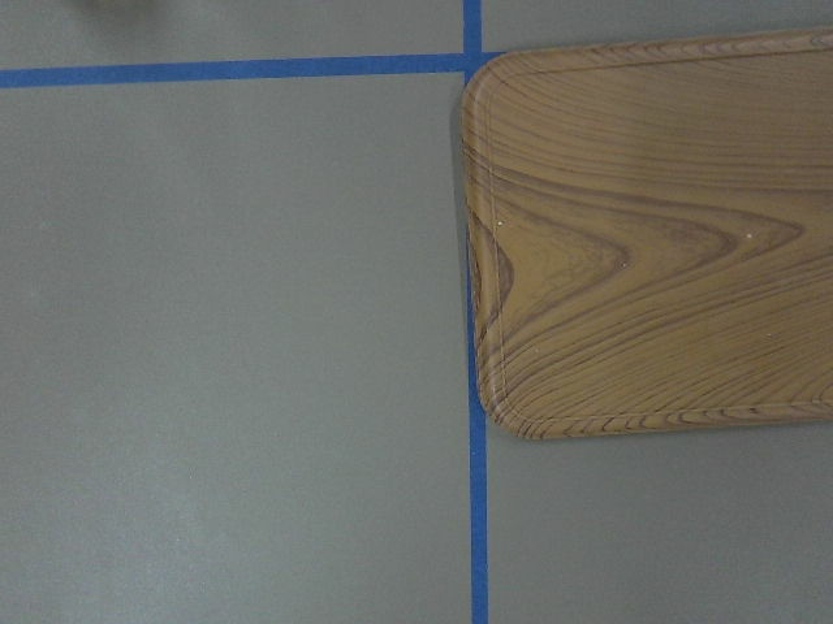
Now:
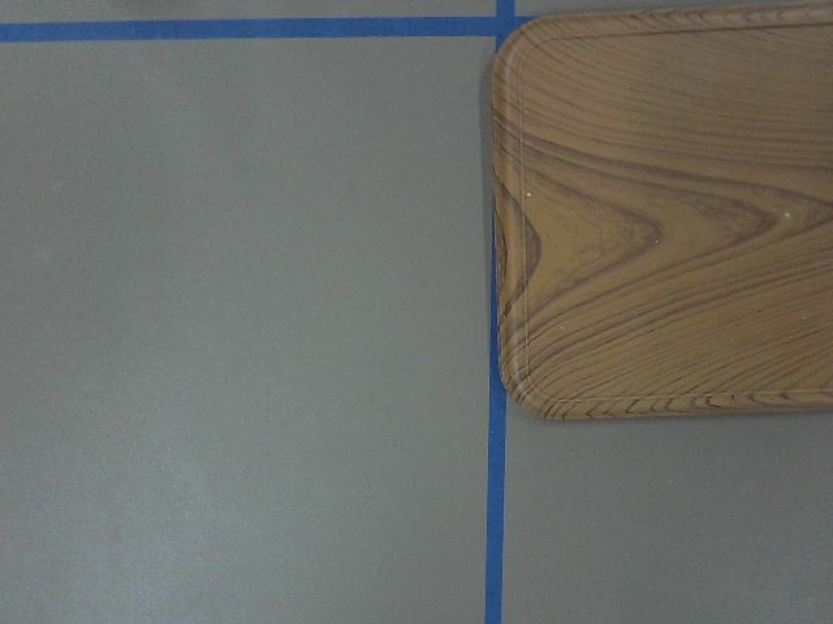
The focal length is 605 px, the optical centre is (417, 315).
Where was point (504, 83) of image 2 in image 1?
[473, 117]
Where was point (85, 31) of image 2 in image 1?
[68, 76]
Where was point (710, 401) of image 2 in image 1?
[682, 417]
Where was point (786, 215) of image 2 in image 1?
[748, 236]
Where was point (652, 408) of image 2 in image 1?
[627, 426]
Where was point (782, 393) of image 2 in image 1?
[752, 407]
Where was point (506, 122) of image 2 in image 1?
[477, 155]
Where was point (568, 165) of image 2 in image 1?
[537, 194]
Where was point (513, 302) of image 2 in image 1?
[488, 326]
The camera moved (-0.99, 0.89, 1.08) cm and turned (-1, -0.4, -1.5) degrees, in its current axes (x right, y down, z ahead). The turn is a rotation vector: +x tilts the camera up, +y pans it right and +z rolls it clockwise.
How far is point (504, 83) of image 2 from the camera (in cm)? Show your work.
Match in image 1: (473, 117)
Lens distortion: small
Without the rotation = (473, 117) rotated by (1, 0.4, 1.5) degrees = (483, 107)
Shift in y = 107 − 83 = 24 px
Pixels from centre = 107 − 315 = -208 px
Depth = (focal length × move down − pixels from centre × move ahead) / shift = (605 × 0.89 − (-208) × 1.08) / 24 = (538.45 − (-224.64)) / 24 = 763.09 / 24 = 31.8 cm
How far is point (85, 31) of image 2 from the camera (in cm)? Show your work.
Match in image 1: (68, 76)
Lens distortion: small
Without the rotation = (68, 76) rotated by (1, 0.4, 1.5) degrees = (78, 56)
Shift in y = 56 − 31 = 25 px
Pixels from centre = 56 − 315 = -259 px
Depth = (focal length × move down − pixels from centre × move ahead) / shift = (605 × 0.89 − (-259) × 1.08) / 25 = (538.45 − (-279.72)) / 25 = 818.17 / 25 = 32.7 cm
